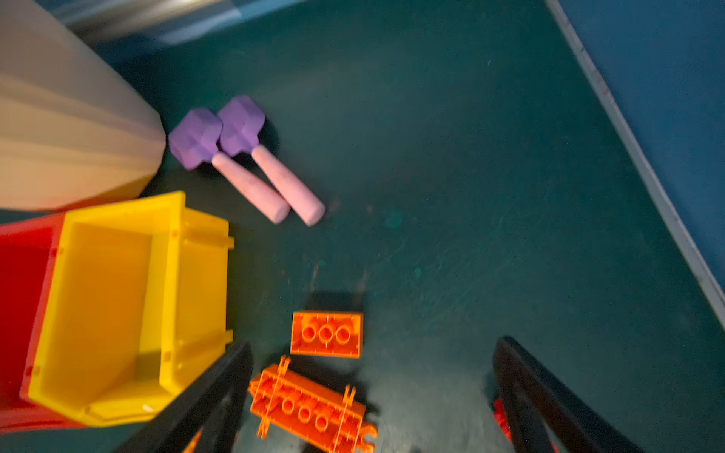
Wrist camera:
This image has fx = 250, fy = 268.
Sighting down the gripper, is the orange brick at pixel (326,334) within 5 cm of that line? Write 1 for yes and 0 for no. 0
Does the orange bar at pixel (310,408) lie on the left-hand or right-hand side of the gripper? left
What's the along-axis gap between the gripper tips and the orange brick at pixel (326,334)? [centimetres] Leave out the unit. 10.1
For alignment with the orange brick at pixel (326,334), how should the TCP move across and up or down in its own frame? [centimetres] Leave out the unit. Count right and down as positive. -3.2, 11.6
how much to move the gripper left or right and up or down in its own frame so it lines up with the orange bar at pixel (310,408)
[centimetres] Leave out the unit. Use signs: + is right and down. -4.4, 15.3
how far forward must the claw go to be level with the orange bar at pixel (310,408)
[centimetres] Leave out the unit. 6.2
